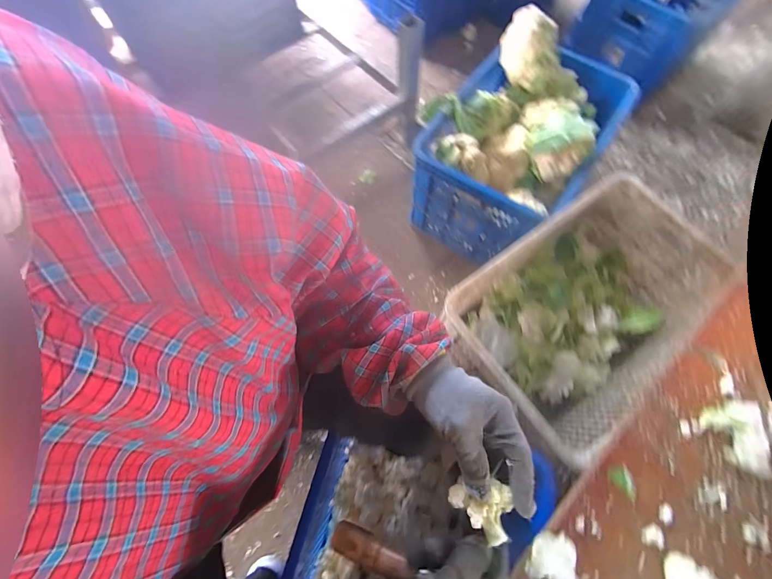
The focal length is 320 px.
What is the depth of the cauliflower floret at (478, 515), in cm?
27.5
